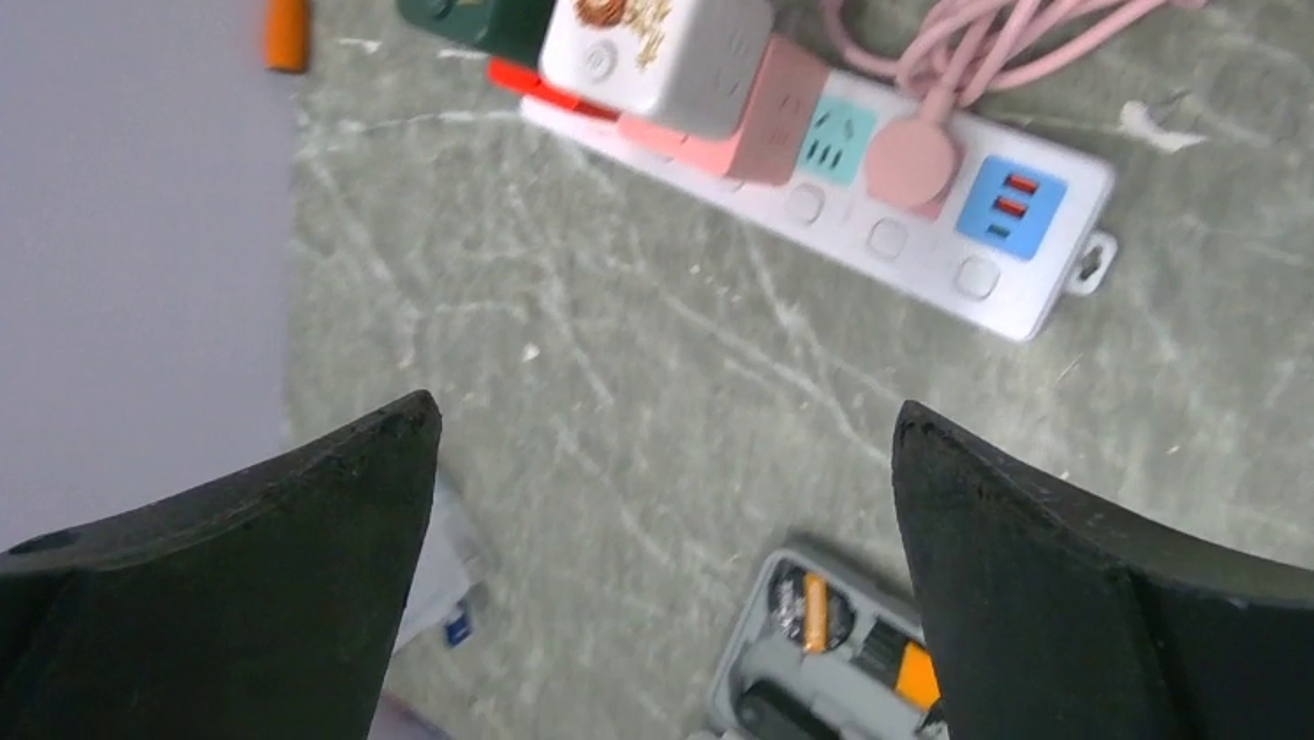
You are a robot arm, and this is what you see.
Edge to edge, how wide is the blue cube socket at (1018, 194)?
3.3 cm
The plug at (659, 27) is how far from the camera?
24.7 cm
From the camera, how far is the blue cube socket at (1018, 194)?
30.5 cm
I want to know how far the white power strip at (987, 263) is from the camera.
31.5 cm
